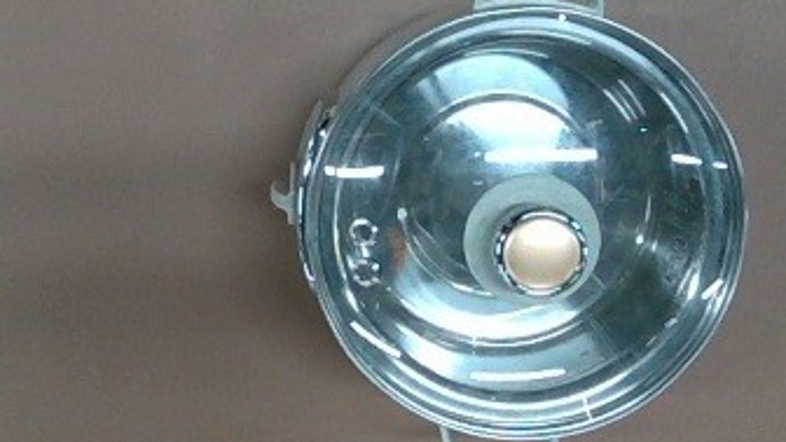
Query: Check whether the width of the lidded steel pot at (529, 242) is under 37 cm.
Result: Yes.
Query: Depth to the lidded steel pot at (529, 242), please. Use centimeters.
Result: 44.4 cm.
